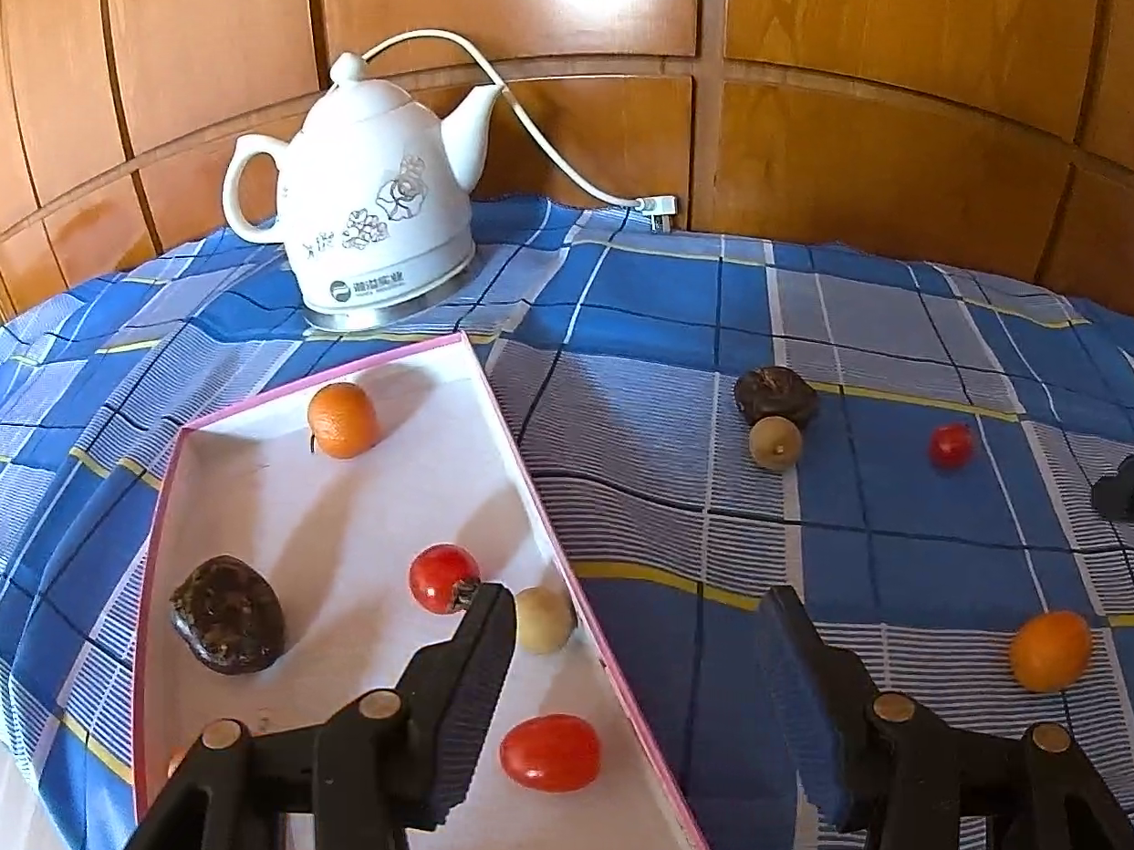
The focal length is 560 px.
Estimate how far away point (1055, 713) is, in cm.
17.0
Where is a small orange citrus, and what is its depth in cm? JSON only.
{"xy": [343, 420], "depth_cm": 24.9}
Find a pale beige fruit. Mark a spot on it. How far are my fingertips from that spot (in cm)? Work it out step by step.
Where the fingertips would meet: at (632, 595), depth: about 13.1 cm
Pale beige fruit: at (546, 618), depth: about 18.6 cm
Forward = object depth - fingertip depth = 18.6 - 13.1 = 5.5 cm
Right of the fingertips: about -3.0 cm
Down from the fingertips: about 2.4 cm
Straight-line distance = sqrt(forward^2 + right^2 + down^2) = sqrt(5.5^2 + (-3.0)^2 + 2.4^2) = 6.7 cm
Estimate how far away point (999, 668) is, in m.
0.190
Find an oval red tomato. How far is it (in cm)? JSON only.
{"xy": [550, 753], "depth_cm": 14.9}
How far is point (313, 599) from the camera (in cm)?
20.7
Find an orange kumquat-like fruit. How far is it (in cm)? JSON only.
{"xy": [1050, 650], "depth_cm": 16.8}
